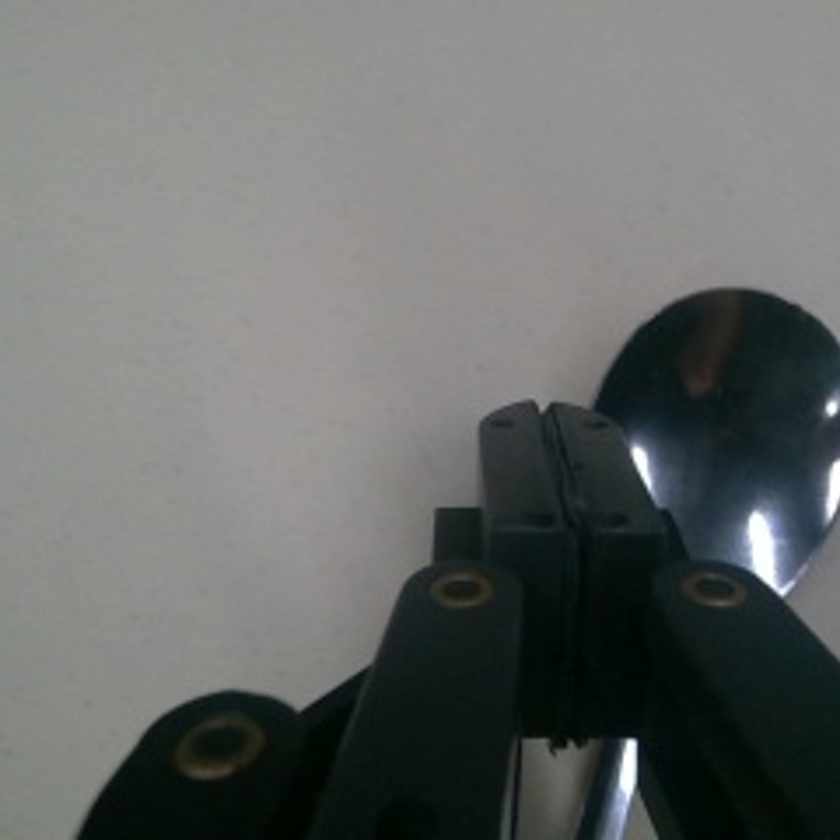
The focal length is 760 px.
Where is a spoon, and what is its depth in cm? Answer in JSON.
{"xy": [729, 393], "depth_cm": 9.2}
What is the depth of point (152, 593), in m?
0.108
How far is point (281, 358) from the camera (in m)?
0.121
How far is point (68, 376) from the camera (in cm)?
12.0
